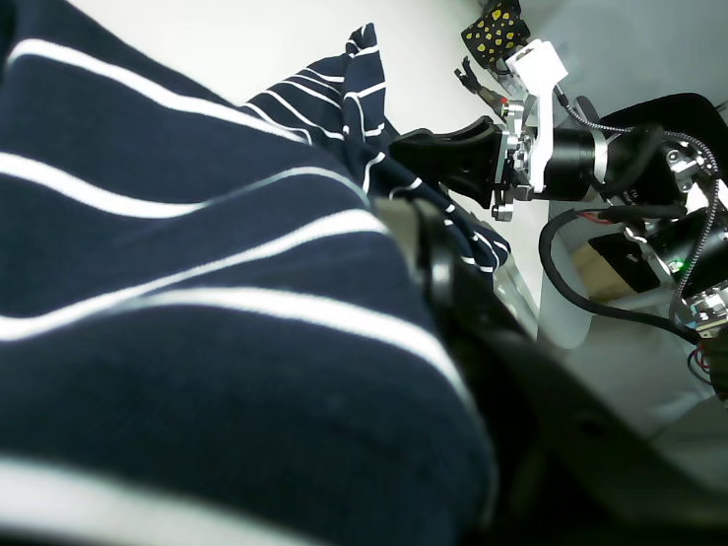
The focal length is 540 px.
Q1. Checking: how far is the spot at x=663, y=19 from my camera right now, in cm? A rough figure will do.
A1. roughly 181 cm

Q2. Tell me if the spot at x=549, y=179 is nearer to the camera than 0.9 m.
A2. yes

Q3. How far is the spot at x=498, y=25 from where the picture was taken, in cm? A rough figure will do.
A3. roughly 98 cm

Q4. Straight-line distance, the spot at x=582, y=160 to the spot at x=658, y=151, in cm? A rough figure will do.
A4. roughly 6 cm

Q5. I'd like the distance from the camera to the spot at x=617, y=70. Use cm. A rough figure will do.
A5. roughly 194 cm

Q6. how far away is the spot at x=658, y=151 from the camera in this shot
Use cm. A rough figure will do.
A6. roughly 40 cm

